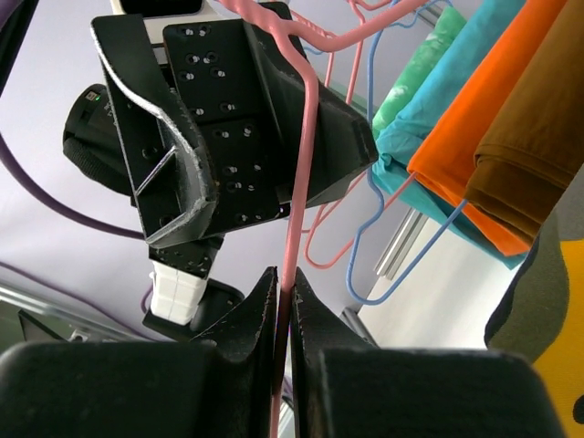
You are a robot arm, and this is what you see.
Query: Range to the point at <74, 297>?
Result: About 839 millimeters
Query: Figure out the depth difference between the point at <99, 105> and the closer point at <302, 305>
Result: About 122 millimeters
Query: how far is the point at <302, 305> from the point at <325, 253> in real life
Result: About 811 millimeters
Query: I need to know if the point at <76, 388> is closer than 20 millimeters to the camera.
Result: No
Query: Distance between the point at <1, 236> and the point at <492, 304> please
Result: About 987 millimeters
